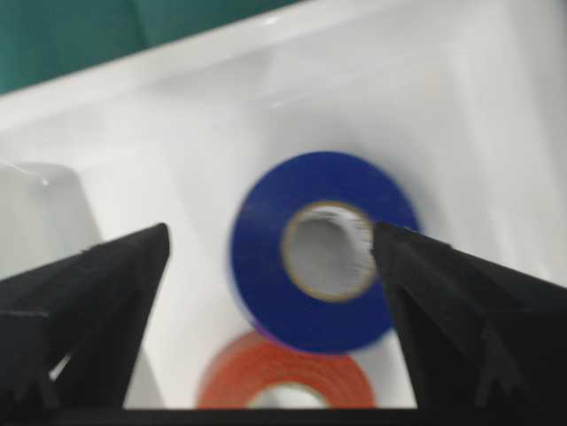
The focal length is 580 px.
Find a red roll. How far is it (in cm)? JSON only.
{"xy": [252, 364], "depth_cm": 22.1}
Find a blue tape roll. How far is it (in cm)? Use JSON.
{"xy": [312, 324], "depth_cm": 20.5}
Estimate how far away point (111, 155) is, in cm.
22.1
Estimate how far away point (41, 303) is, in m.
0.095
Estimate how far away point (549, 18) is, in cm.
20.0
